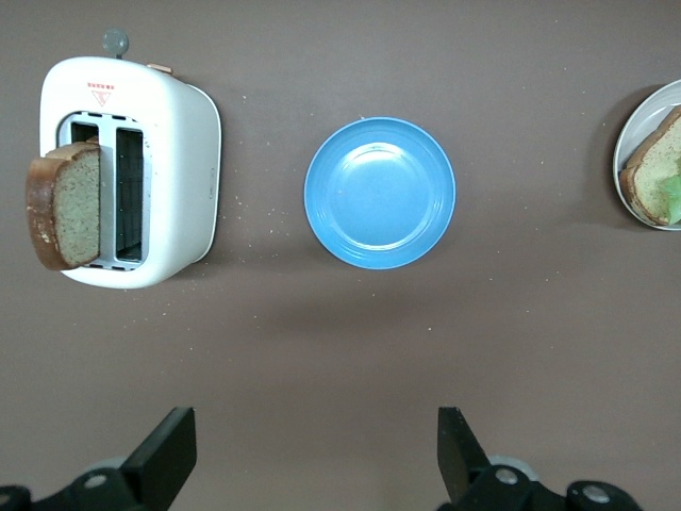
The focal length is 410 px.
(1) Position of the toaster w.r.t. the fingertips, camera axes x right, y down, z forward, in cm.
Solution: (-16.7, -18.9, 22.0)
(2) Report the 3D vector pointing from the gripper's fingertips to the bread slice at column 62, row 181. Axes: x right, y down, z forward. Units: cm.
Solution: (-22.1, -12.7, 17.1)
